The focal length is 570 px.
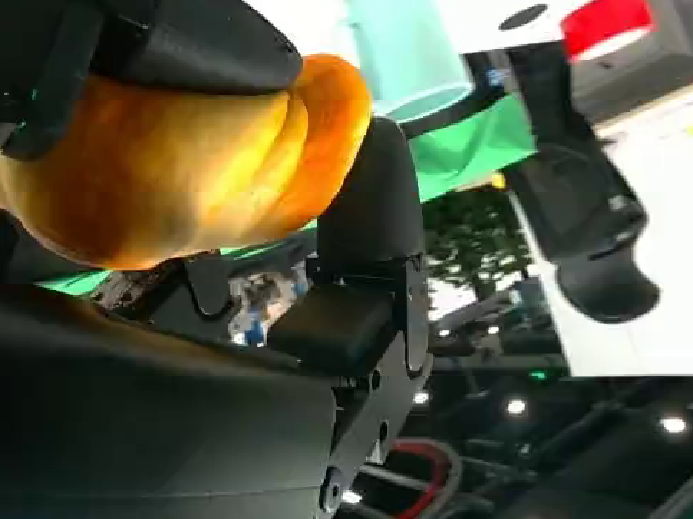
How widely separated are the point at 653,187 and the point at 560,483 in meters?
2.392

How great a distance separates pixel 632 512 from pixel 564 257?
2.510m

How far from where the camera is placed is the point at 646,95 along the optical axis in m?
1.803

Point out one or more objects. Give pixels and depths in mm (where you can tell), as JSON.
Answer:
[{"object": "mug", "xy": [408, 37], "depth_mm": 381}, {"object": "bread", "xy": [172, 168]}]

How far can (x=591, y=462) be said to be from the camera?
12.325ft

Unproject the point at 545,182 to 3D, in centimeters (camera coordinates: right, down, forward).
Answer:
(51.4, -19.9, 145.0)

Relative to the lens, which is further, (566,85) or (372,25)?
(566,85)

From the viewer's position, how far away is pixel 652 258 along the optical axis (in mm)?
2163

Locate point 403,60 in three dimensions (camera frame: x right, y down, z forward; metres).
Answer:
(0.039, -0.136, 0.380)

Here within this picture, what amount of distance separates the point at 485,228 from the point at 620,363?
2.652 m

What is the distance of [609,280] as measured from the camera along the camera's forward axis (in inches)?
56.59

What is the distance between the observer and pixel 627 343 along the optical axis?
2.453m

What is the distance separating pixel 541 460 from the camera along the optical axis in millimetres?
3972

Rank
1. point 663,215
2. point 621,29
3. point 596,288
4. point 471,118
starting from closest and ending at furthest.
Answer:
point 621,29
point 471,118
point 596,288
point 663,215

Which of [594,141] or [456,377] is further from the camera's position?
[456,377]

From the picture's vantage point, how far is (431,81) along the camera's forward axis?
38.0 centimetres

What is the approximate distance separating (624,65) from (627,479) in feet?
9.274

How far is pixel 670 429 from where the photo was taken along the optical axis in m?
3.845
